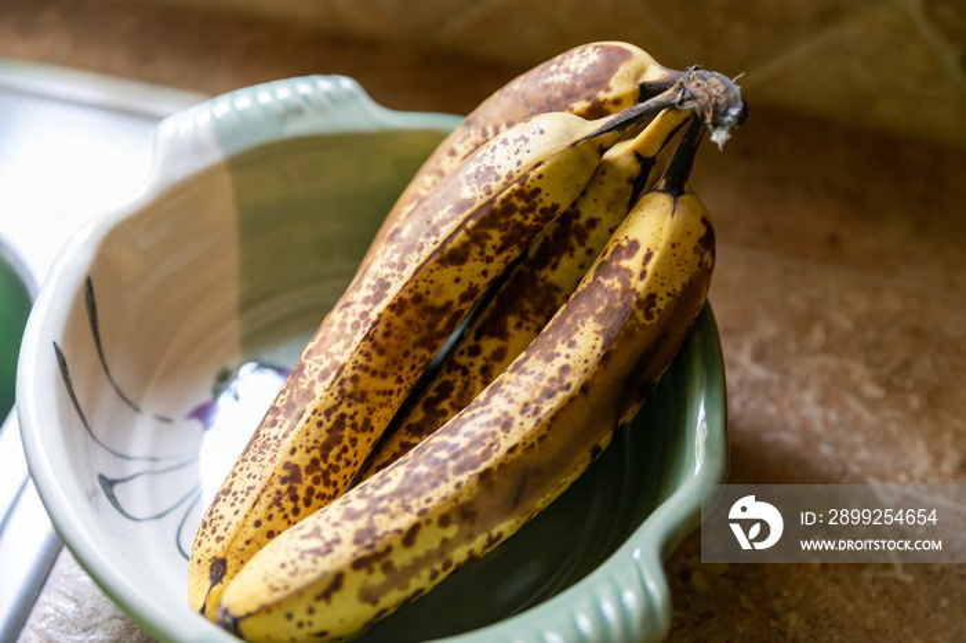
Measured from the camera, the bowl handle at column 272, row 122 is 16.1 inches away.
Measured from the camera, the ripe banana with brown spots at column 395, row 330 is 14.2 inches away.
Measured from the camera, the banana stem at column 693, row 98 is 13.8 inches away.
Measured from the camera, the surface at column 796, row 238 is 19.5 inches away.
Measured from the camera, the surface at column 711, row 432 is 13.6 inches away.
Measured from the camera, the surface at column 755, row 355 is 18.1 inches away.
